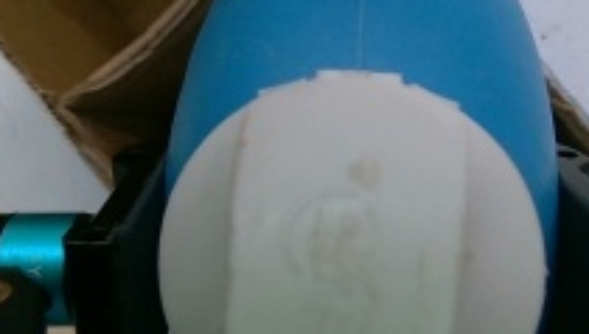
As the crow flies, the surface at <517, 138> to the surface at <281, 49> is 1.3 in.
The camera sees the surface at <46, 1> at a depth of 8.2 in.
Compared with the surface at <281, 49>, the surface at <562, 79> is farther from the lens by 8.5 in.
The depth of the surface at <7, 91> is 13.2 in.
